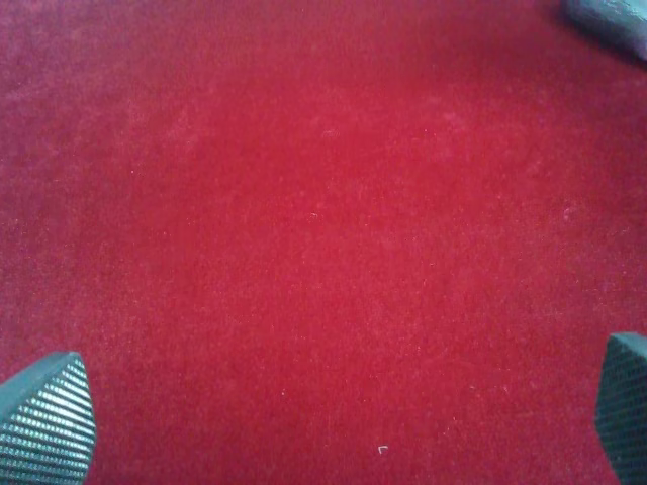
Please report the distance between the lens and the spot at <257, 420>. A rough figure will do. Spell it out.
thirty-six centimetres
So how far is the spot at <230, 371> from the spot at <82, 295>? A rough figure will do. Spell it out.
eleven centimetres
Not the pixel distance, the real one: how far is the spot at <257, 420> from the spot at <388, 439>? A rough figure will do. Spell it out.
eight centimetres
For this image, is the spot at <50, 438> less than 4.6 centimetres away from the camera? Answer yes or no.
no
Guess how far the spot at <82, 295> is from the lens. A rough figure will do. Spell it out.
forty-one centimetres
